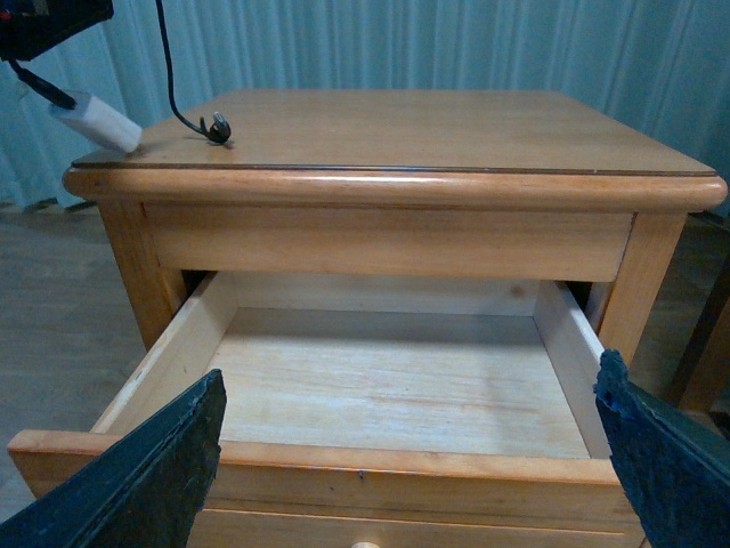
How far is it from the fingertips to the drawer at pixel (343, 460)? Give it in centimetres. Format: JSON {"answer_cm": 14.8}
